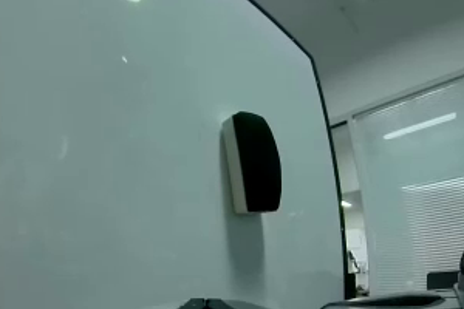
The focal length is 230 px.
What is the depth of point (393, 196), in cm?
146.0
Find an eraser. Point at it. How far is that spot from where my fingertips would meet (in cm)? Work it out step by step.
Where the fingertips would meet: at (218, 295), depth ≈ 11.0 cm
Eraser: at (249, 166), depth ≈ 23.8 cm
Ahead = object depth - fingertip depth = 23.8 - 11.0 = 12.8 cm
Right of the fingertips ≈ 4.1 cm
Down from the fingertips ≈ -7.7 cm
Distance = √(ahead² + right² + down²) = √(12.8² + 4.1² + (-7.7)²) = 15.5 cm
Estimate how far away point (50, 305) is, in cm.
12.8
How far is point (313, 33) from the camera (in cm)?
222.0
